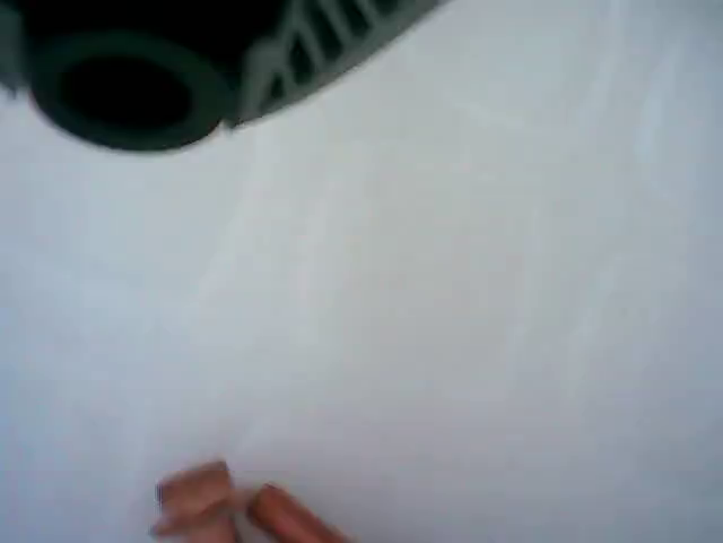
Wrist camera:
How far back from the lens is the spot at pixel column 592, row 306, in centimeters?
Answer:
I'd estimate 24.6 cm.
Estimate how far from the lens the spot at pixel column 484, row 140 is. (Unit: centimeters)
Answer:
The depth is 23.9 cm.
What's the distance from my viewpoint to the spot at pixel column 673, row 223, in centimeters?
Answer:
Roughly 23.7 cm from the viewpoint.
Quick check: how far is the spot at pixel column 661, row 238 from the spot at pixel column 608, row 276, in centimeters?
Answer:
Roughly 2.9 cm in a straight line.
